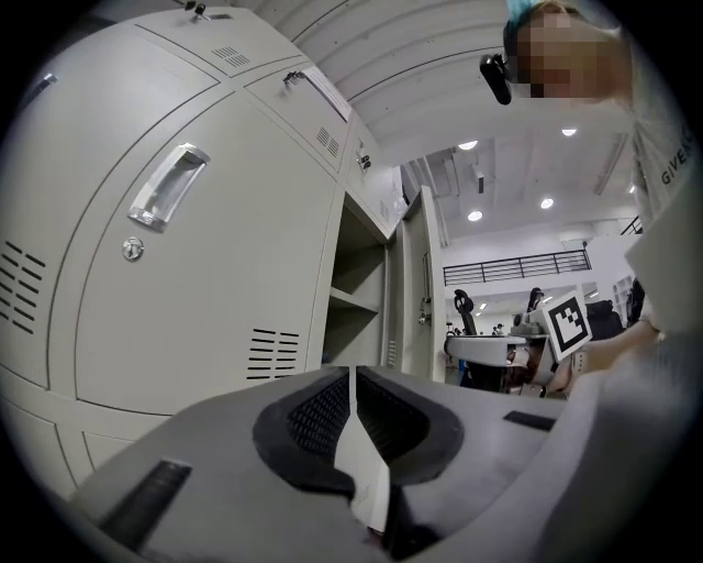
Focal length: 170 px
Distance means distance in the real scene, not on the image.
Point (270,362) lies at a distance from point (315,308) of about 0.103 m.
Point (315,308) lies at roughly 0.256 m from the camera.
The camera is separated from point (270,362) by 0.182 m.
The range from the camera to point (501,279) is 4.874 m.
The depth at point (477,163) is 3.248 m.
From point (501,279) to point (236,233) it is 7.275 m.
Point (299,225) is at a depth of 0.245 m.
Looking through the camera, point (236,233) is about 0.166 m away.
